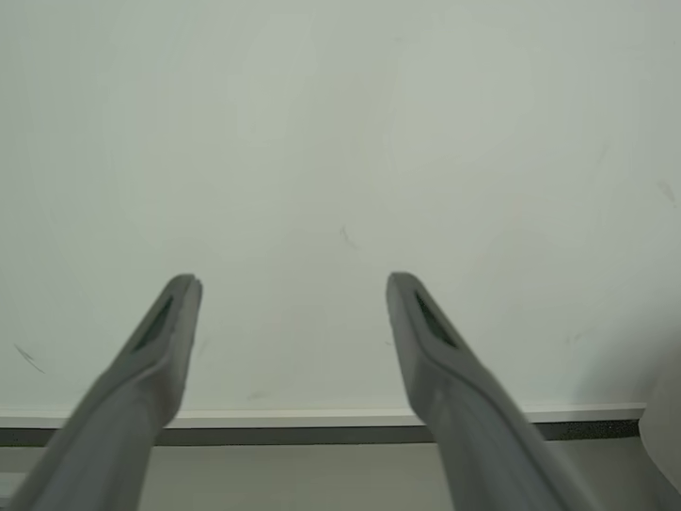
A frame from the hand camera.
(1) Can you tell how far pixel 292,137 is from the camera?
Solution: It's 0.55 metres away.
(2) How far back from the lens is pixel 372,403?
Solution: The depth is 0.74 metres.
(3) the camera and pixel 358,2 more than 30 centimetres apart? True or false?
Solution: true
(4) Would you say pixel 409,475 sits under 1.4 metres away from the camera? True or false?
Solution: true
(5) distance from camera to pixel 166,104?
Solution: About 0.51 metres from the camera.
